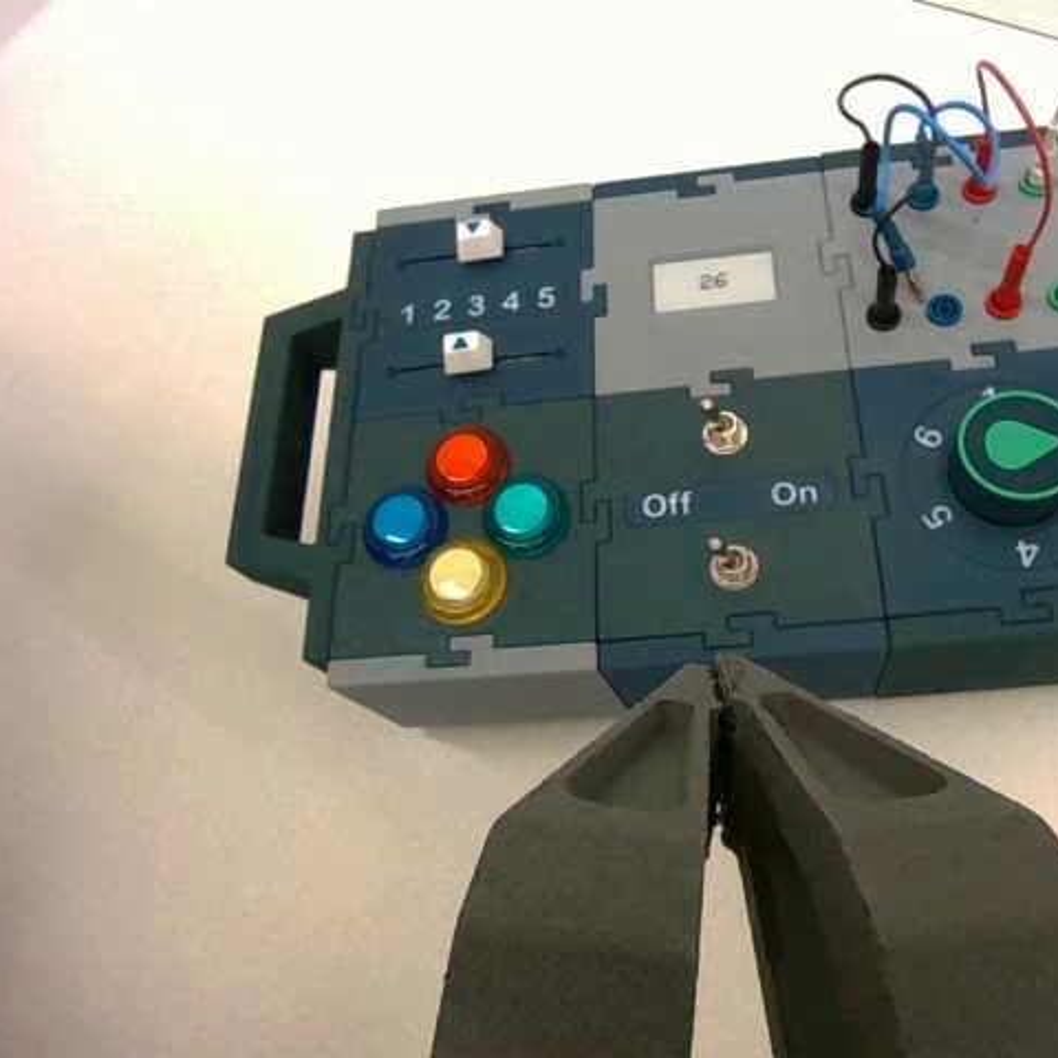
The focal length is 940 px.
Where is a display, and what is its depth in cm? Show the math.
Pixel: (713, 281)
Endpoints: (654, 288), (774, 275)
Span in pixels = √((774 − 654)² + (288 − 275)²) = 121 px
Physical span ≈ 5.0 cm
Depth = focal length × physical span ÷ span in pixels = 940 × 5.0 ÷ 121 = 38.8 cm
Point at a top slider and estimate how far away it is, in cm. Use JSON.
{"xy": [483, 239], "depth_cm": 39.6}
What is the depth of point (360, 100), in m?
0.579
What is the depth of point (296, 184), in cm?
55.9
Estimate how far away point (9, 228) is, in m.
0.579
